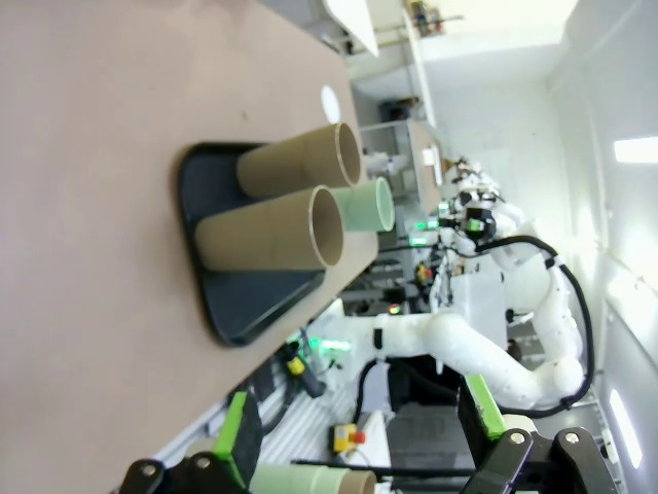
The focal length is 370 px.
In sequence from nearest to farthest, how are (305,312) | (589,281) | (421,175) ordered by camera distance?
(305,312) < (421,175) < (589,281)

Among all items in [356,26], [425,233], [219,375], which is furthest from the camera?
[425,233]

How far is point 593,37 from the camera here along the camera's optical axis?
8.730 ft

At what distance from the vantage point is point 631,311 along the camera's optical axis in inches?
110.51

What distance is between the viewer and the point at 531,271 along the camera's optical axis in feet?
13.955

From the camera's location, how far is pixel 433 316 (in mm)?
911

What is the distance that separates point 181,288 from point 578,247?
5.153 m

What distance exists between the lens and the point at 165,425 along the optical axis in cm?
34.2

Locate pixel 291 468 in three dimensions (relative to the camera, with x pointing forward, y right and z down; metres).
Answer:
(0.632, -0.072, 0.411)

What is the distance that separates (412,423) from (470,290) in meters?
2.258

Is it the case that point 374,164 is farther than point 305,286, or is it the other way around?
point 374,164

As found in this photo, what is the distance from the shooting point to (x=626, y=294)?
291.7 centimetres

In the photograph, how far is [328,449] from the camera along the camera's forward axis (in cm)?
99.3

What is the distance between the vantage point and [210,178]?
1.488 ft

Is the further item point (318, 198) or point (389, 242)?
point (389, 242)

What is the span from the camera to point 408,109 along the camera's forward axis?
408.3 cm

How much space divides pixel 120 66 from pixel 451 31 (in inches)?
167.39

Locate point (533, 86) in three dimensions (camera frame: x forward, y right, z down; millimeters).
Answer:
(4169, 2733, -2226)

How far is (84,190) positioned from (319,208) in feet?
0.810

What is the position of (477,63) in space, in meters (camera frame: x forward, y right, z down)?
(3.634, 1.674, -2.142)

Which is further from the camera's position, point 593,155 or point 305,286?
point 593,155

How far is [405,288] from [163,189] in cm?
203.7

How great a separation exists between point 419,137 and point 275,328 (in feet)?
6.709
